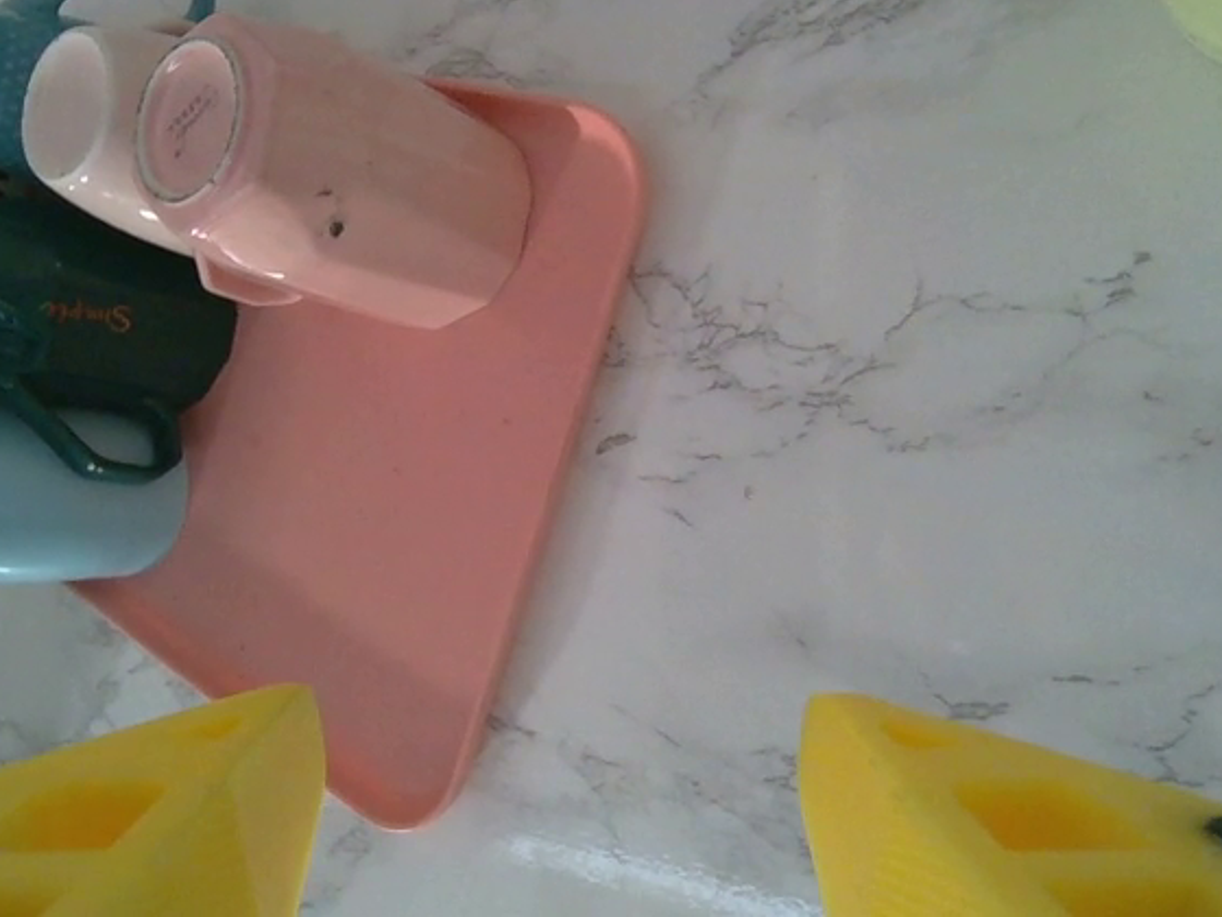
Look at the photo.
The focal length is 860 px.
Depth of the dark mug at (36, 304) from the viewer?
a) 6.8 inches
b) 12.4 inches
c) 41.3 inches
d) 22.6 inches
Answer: b) 12.4 inches
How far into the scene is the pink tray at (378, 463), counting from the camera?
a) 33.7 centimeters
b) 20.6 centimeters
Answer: a) 33.7 centimeters
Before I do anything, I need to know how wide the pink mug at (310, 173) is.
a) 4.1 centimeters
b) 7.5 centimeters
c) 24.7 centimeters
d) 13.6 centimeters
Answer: b) 7.5 centimeters
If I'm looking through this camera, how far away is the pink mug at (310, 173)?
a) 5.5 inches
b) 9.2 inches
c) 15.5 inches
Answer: b) 9.2 inches
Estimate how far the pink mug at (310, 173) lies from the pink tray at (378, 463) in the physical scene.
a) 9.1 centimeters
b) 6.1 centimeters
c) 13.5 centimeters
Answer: c) 13.5 centimeters
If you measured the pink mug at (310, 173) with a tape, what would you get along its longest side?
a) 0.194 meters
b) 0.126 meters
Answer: b) 0.126 meters
